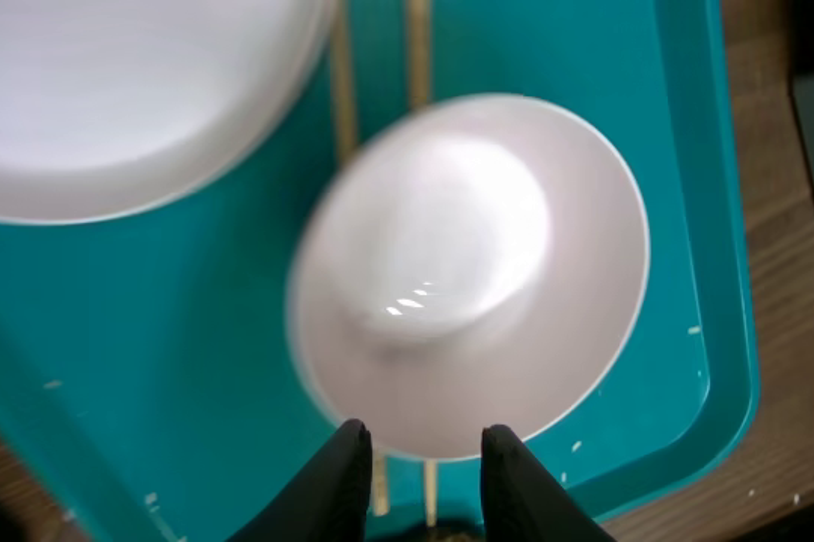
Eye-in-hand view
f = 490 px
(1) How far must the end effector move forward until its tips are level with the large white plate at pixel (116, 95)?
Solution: 9.8 cm
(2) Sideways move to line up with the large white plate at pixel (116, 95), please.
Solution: left by 10.2 cm
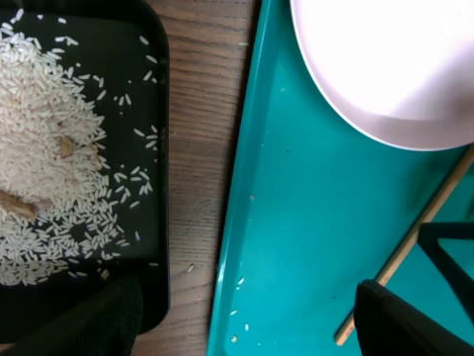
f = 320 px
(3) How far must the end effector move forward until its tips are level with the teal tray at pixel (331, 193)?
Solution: 12.4 cm
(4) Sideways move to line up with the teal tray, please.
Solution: right by 5.7 cm
